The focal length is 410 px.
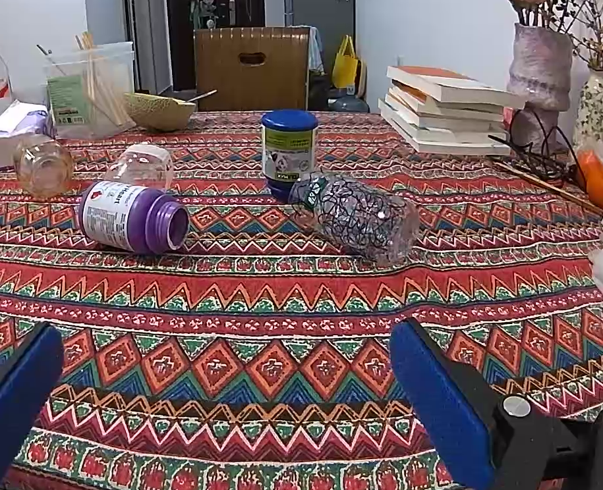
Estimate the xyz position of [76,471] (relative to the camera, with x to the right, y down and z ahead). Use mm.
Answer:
(-116, 131, 175)

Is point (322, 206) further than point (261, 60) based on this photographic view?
No

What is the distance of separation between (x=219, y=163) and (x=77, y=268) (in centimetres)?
28.8

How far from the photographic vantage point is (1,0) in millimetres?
1919

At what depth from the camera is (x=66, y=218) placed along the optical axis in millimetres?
412

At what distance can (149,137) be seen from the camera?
67.8cm

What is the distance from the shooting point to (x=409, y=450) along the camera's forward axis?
0.683 ft

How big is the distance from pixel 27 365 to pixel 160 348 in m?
0.194

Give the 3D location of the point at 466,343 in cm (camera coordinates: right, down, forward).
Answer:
(12.6, 7.5, 28.3)

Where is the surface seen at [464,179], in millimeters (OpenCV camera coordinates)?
(240, -88, 551)

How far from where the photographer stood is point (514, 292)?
0.334 meters

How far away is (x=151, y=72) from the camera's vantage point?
383.2 centimetres

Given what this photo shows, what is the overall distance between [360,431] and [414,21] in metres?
1.883

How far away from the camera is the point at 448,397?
0.282 ft

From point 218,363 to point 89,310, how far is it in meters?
0.120

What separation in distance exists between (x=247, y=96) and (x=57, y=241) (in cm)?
101.4

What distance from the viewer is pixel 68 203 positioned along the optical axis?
1.466 ft

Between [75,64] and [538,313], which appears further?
[75,64]

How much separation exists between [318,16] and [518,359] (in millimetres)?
3173

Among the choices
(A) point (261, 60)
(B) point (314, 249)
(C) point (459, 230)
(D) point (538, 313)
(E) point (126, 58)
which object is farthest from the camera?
(A) point (261, 60)

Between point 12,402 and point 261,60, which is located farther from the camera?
point 261,60

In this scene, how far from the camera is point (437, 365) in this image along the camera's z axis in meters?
0.095

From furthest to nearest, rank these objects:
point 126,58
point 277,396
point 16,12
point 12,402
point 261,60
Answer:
point 16,12 > point 261,60 > point 126,58 > point 277,396 > point 12,402
